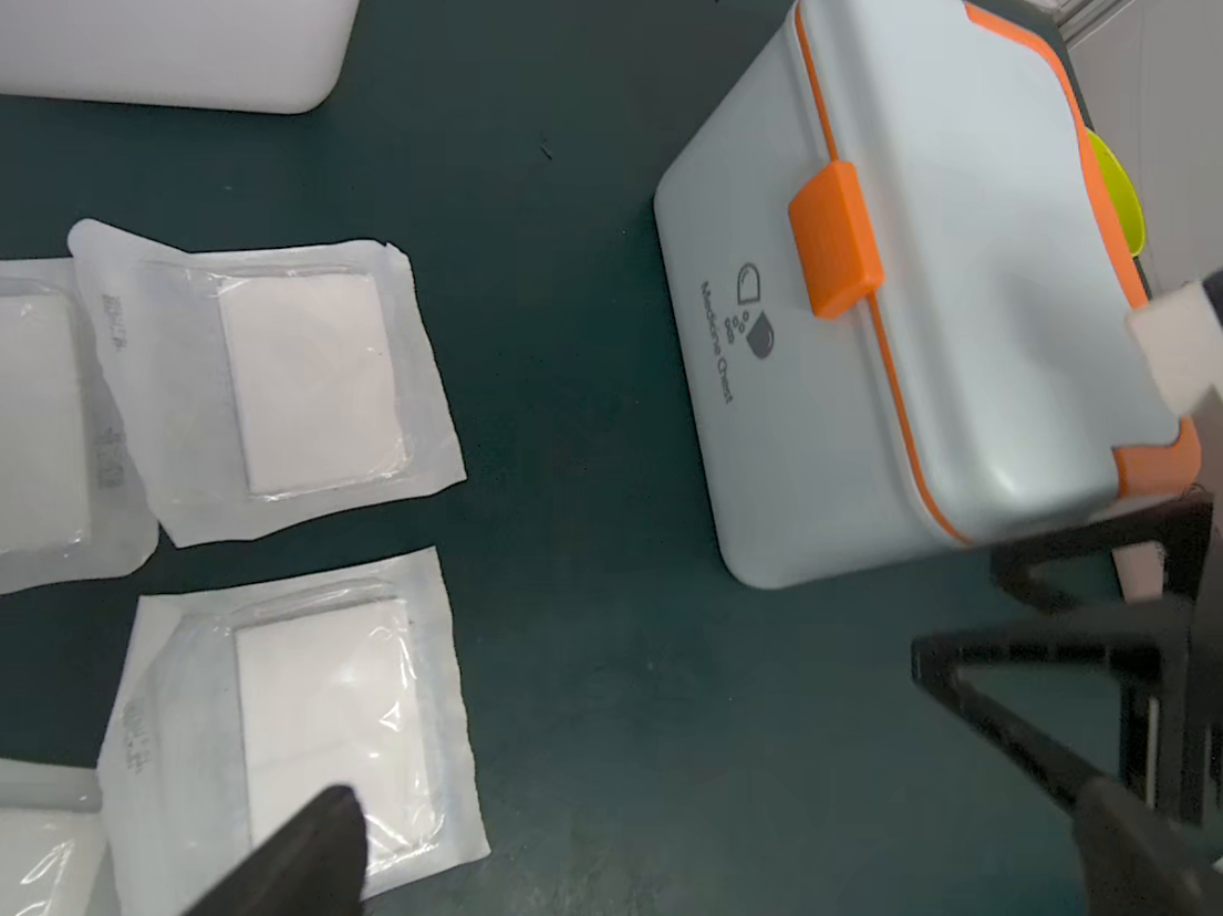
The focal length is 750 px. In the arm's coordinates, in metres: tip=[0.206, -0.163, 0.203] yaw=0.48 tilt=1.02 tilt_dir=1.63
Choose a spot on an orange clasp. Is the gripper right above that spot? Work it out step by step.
Orange clasp: pixel (835, 251)
Spot straight below the gripper: (391, 810)
Error right in the image ≈ 0.097 m
Error up in the image ≈ 0.169 m
Image right, in the arm's axes = (cos(yaw), sin(yaw)) = (cos(0.48), sin(0.48)) = (0.887, 0.462)
Image up, in the arm's axes = (-sin(yaw), cos(yaw)) = (-0.462, 0.887)
Move = error right * image right + error up * image up = 0.097 * (0.887, 0.462) + 0.169 * (-0.462, 0.887) = (0.008, 0.195) m
New position = tip + move = (0.206, -0.163) + (0.008, 0.195) = (0.214, 0.032) m
Length of the move = sqrt(0.008^2 + 0.195^2) = 0.195 m
Lined up (within 0.02 m)? 0.195 >= 0.02, so no
